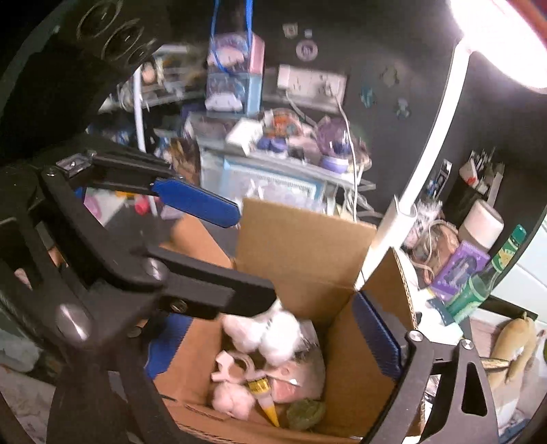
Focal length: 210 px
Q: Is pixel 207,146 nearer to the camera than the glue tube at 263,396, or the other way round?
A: The glue tube at 263,396
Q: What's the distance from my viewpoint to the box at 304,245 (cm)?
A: Approximately 20.2 centimetres
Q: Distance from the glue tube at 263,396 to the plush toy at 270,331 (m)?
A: Approximately 0.078 metres
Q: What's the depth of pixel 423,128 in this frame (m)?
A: Approximately 0.335 metres
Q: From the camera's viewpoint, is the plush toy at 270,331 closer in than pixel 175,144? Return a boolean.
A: True
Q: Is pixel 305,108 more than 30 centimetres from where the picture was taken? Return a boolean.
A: True
